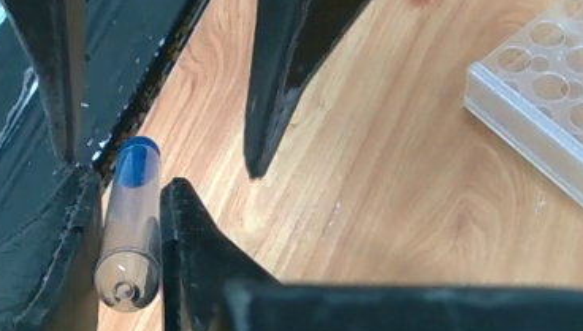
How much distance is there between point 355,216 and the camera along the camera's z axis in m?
0.34

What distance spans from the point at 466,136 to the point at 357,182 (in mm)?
55

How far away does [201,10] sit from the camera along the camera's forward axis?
0.41 meters

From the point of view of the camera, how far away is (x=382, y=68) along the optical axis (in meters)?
0.36

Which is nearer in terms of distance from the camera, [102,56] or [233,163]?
[233,163]

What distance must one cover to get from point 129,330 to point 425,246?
14.5 cm

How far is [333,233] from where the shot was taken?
0.33 meters

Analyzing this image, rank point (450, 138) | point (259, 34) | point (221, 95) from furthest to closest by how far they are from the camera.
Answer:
point (221, 95) > point (450, 138) > point (259, 34)

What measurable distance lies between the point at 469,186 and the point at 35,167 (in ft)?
0.75

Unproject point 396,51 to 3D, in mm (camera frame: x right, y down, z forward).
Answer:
(53, -60, 366)

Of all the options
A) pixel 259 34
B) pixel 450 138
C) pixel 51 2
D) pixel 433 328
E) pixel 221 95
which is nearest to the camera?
pixel 433 328

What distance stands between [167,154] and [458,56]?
15.8 centimetres

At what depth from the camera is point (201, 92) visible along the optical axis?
1.235 ft

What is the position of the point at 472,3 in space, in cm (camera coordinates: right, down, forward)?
(9.2, -8.4, 37.0)

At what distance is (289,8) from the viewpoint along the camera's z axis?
0.515 ft

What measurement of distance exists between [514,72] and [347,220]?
0.10m

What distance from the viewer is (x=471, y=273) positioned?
0.32 m

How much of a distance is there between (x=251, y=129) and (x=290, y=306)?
0.16 metres

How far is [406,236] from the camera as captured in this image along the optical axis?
32.8 cm

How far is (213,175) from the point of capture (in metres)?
0.36

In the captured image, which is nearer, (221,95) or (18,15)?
(18,15)

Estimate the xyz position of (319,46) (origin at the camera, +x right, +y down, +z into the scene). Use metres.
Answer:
(0.006, -0.027, 0.159)

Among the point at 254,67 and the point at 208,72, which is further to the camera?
the point at 208,72
